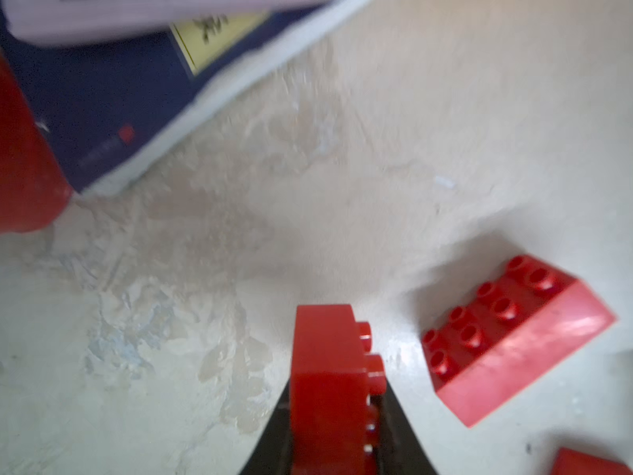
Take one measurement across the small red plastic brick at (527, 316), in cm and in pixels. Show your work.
Physical size ≈ 6.3 cm
Endpoints: (433, 385), (578, 279)
Size in pixels = √((578 − 433)² + (385 − 279)²) = 180 px
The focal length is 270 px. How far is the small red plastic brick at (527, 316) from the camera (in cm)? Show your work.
Distance from the camera = focal length × physical size / size in pixels = 270 × 6.3 / 180 = 9.4 cm
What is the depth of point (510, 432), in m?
0.133
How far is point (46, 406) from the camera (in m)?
0.178
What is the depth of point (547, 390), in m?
0.127
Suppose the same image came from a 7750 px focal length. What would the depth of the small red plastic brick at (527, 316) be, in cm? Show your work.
Distance from the camera = focal length × physical size / size in pixels = 7750 × 6.3 / 180 = 271.2 cm
